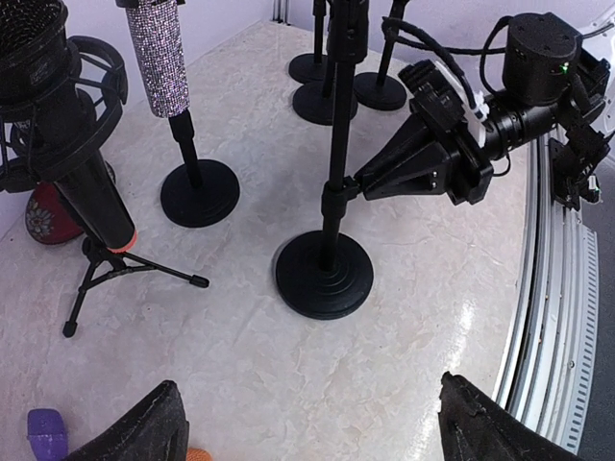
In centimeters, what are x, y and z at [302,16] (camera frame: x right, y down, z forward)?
(-1.7, -59.0, 80.9)

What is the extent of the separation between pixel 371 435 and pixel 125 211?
315mm

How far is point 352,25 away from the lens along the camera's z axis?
0.15 metres

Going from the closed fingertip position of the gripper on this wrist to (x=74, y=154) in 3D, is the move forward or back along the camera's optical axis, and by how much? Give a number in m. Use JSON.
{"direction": "forward", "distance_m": 0.021}

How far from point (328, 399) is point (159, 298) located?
0.22m

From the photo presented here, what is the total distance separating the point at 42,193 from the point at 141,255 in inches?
8.67

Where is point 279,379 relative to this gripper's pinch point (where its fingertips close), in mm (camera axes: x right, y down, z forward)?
(-32, 104, 236)

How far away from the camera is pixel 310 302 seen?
36.8cm

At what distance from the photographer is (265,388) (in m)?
0.33

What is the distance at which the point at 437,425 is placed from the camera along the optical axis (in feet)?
1.02

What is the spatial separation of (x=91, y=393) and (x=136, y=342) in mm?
84

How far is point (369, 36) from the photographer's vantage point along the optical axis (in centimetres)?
75.4

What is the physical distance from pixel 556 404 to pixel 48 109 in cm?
55.4

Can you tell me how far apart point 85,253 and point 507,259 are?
545 mm

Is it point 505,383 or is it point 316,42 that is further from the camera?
point 316,42

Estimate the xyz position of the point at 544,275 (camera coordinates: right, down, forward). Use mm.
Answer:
(354, 66, 423)

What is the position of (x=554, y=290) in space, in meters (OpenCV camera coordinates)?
(0.366, 0.089, 0.408)

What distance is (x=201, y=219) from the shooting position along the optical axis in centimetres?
41.7

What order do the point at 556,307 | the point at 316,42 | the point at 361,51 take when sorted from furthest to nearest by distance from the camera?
the point at 316,42 > the point at 556,307 > the point at 361,51

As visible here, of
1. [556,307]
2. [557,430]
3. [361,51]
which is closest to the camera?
[361,51]

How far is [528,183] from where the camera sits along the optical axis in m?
0.52

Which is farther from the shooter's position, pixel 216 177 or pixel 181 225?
pixel 216 177

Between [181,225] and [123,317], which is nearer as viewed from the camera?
[123,317]

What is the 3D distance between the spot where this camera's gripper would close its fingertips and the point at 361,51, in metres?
0.17

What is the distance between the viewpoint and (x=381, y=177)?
273mm

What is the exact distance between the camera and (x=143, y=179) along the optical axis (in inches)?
18.00

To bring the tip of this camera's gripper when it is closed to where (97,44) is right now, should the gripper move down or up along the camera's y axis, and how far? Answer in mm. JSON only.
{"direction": "up", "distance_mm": 151}
